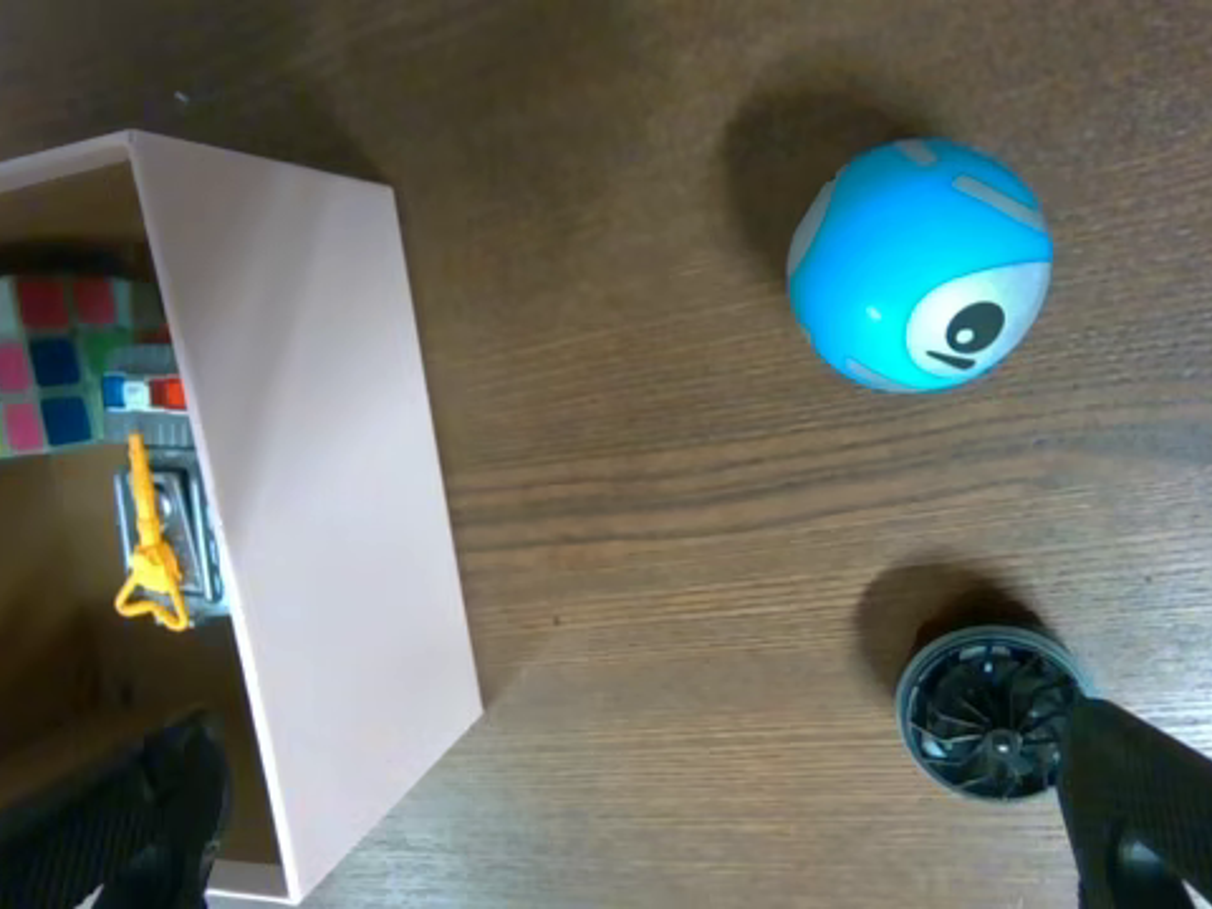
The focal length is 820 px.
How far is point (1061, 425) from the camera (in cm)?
22.6
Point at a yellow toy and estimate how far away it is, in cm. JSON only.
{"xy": [155, 566], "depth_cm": 22.6}
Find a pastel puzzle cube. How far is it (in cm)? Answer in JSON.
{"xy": [13, 339], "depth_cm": 25.4}
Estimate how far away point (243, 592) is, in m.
0.19
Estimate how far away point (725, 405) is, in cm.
25.2
